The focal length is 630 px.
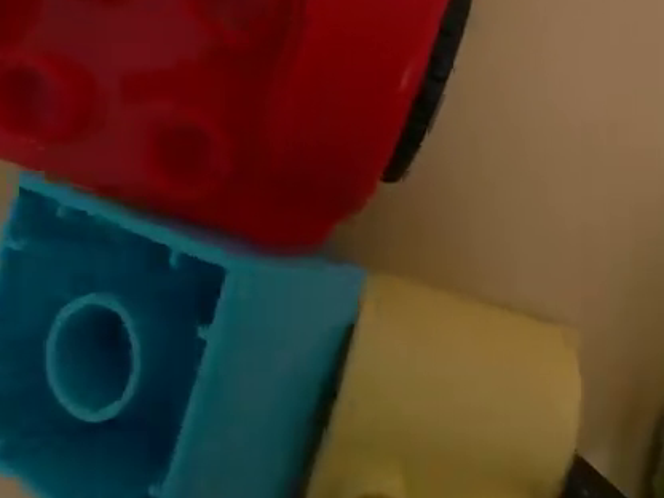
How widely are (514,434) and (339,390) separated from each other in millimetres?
21

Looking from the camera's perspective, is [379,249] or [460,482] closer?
[460,482]

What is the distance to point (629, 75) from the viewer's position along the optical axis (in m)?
0.086

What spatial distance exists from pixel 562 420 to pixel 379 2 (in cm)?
5.0

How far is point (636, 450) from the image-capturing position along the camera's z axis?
0.326 feet

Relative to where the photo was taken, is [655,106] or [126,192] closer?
[126,192]

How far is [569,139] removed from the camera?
0.088 m

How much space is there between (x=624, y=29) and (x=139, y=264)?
0.235 feet

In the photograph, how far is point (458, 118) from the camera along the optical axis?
88 mm

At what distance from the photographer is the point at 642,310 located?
94 mm

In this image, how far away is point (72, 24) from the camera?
0.062 metres

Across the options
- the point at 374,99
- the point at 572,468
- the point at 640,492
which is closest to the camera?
the point at 374,99

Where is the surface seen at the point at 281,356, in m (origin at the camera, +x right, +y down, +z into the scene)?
(-0.005, 0.011, 0.062)

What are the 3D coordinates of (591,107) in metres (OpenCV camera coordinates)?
(0.038, -0.020, 0.087)

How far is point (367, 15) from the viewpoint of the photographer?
0.184ft

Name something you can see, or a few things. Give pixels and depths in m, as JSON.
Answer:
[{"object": "blue block", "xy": [273, 361], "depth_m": 0.061}, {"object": "yellow block", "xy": [457, 374], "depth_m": 0.070}]

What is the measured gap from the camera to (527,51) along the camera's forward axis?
3.37 inches
